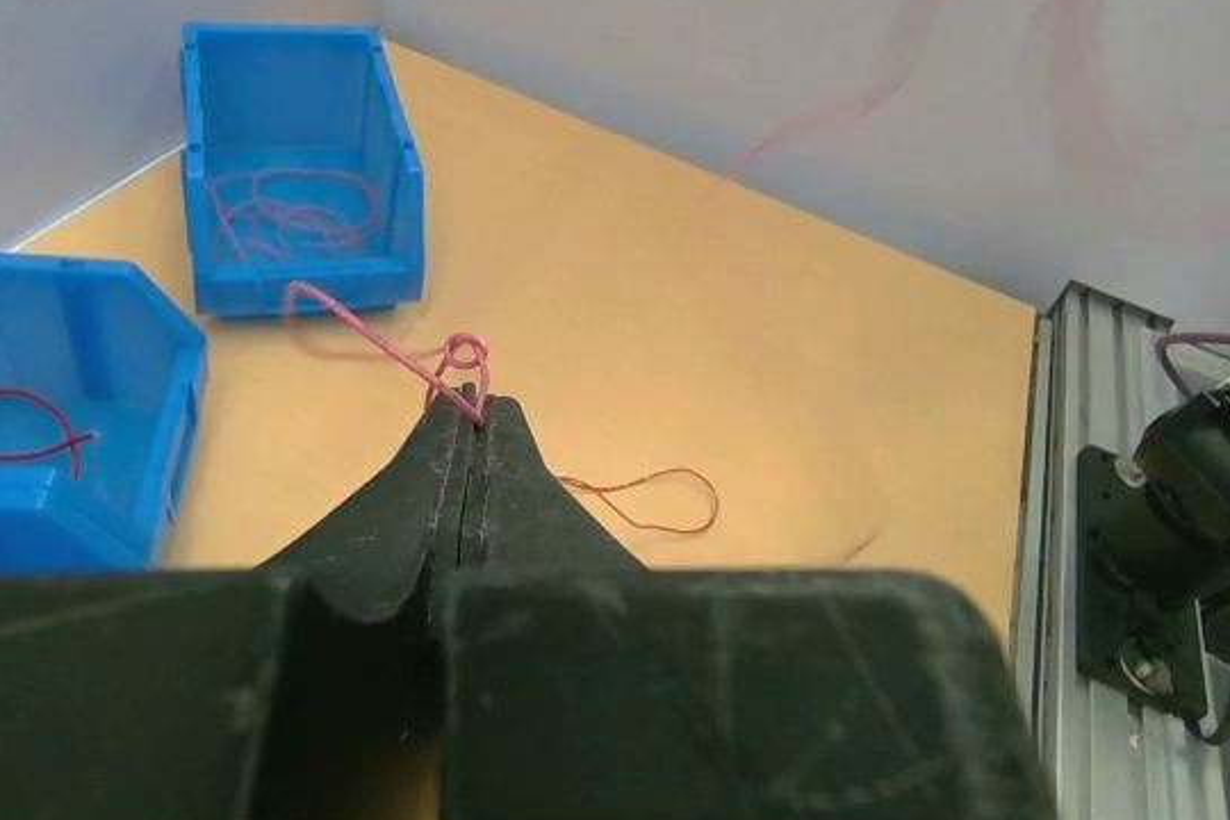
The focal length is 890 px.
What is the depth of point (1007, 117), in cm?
74.8
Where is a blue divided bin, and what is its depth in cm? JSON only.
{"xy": [292, 110], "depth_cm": 74.7}
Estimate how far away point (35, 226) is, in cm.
65.7
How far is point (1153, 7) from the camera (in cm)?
66.0
